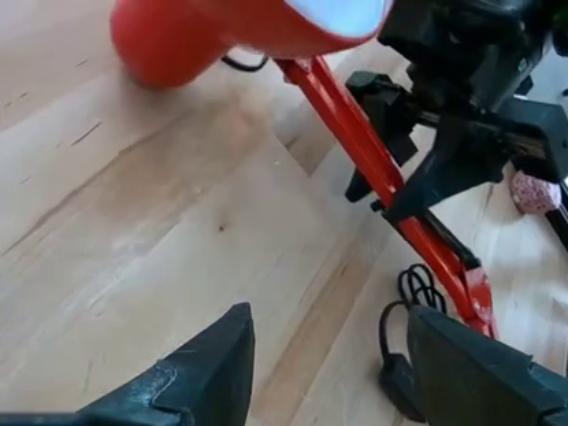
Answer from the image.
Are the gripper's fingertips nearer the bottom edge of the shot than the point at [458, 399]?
No
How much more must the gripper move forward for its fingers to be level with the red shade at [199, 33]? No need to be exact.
6 inches
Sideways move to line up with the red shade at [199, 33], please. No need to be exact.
Left 2 inches
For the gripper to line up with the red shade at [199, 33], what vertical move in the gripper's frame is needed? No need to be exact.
Up 3 inches
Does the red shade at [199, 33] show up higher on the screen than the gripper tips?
Yes
